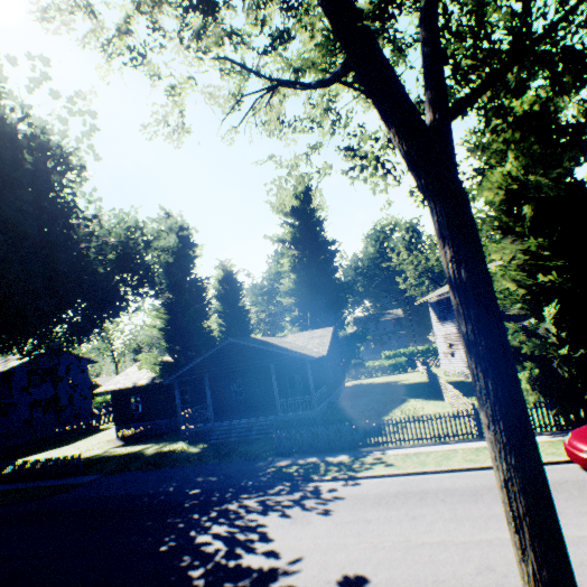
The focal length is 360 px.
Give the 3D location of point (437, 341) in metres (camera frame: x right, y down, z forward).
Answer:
(14.76, 4.99, 36.63)

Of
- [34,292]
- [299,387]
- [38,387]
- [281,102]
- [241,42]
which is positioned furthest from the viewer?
[38,387]

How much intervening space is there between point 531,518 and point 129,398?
113 ft

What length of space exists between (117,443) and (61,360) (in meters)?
19.9

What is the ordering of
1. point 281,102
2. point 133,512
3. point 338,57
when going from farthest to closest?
point 133,512 > point 338,57 > point 281,102

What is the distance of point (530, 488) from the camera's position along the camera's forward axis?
10.9ft

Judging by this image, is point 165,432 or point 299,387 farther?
point 299,387

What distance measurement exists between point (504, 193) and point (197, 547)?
1740cm

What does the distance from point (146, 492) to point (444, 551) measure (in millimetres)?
12849

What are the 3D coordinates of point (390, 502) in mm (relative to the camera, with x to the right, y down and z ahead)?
(3009, 6523, 10848)

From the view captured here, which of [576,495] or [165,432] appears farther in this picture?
[165,432]

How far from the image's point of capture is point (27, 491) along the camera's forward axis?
61.3ft

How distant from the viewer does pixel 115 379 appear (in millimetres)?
34005

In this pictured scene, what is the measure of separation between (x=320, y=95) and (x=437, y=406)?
1973 cm

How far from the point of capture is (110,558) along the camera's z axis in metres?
10.2

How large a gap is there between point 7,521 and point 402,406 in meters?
22.5

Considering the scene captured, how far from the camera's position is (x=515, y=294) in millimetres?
16145

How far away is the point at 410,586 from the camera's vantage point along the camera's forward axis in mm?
7035

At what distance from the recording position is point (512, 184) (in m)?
14.8

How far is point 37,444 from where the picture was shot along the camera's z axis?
112 ft

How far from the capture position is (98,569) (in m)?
9.66

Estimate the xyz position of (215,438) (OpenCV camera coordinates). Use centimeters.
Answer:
(-528, 987, 2377)

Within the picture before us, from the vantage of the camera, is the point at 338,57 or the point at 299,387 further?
the point at 299,387
